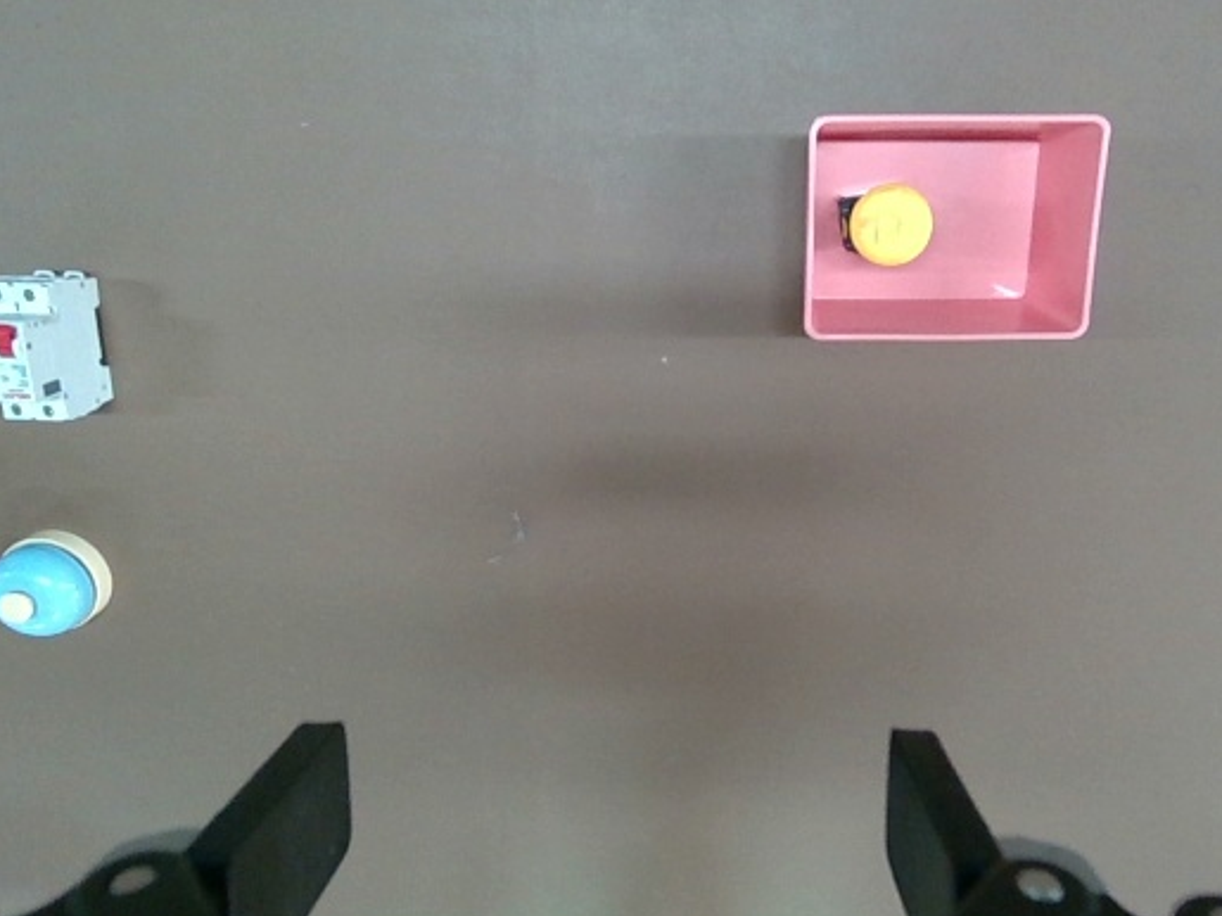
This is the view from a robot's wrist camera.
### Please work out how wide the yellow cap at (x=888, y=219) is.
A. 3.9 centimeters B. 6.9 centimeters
A

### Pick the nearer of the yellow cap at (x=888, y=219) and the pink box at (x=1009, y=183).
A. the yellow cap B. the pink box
A

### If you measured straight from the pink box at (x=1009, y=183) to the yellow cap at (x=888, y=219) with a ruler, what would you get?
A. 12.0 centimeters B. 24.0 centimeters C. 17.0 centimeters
A

